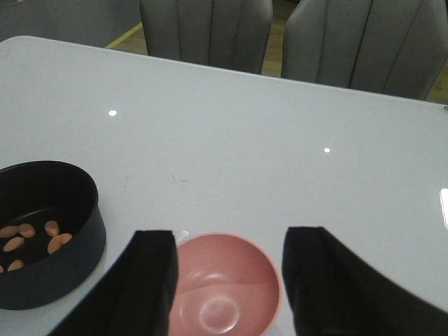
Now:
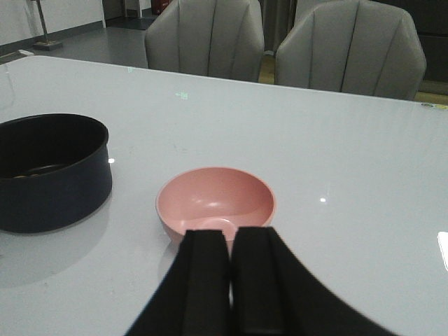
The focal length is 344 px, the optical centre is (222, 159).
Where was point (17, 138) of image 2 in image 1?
[1, 194]
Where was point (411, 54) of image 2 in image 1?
[436, 33]
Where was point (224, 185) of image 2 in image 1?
[224, 252]
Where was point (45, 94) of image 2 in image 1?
[33, 96]
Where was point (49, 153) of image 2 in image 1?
[38, 199]
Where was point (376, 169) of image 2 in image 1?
[389, 209]
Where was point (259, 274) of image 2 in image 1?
on the gripper
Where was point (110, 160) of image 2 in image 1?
[105, 199]
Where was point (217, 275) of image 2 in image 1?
on the gripper
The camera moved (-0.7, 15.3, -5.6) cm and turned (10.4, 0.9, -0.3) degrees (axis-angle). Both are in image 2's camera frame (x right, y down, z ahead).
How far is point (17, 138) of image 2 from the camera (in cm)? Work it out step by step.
In image 1: (1, 194)
Lens distortion: small
Corrected for the turn = (1, 194) rotated by (-10.4, -0.9, 0.3) degrees = (-15, 258)
Shift in y = 258 - 138 = 120 px
Pixels from centre = 258 - 159 = 99 px
Depth = (focal length * move down - pixels from centre * move ahead) / shift = (344 * 15.3 - 99 * (-5.6)) / 120 = (5263.2 - (-554.4)) / 120 = 5817.6 / 120 = 48.5 cm
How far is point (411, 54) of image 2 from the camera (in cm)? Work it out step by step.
In image 1: (436, 33)
Lens distortion: small
Corrected for the turn = (436, 33) rotated by (-10.4, -0.9, 0.3) degrees = (419, 102)
Shift in y = 102 - 54 = 48 px
Pixels from centre = 102 - 159 = -57 px
Depth = (focal length * move down - pixels from centre * move ahead) / shift = (344 * 15.3 - (-57) * (-5.6)) / 48 = (5263.2 - 319.2) / 48 = 4944 / 48 = 103.0 cm
